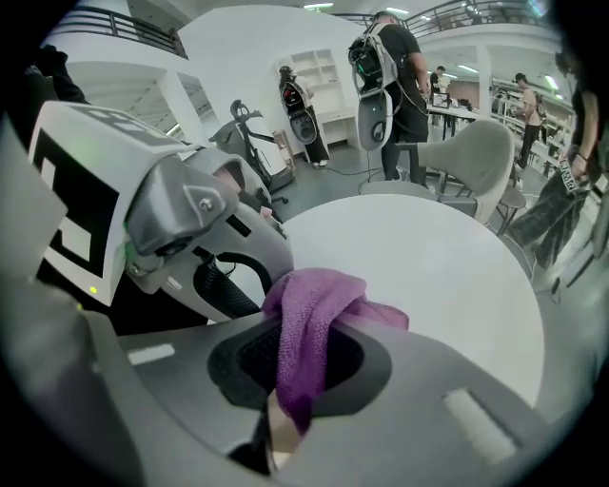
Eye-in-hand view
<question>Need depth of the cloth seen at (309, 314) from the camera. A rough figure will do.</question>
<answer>9cm</answer>
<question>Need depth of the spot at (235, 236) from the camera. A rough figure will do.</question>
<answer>7cm</answer>
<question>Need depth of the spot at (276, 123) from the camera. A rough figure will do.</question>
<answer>220cm</answer>
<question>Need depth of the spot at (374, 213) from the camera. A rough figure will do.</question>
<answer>25cm</answer>
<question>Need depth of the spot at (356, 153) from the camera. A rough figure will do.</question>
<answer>222cm</answer>
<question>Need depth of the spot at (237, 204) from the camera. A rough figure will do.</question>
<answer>7cm</answer>
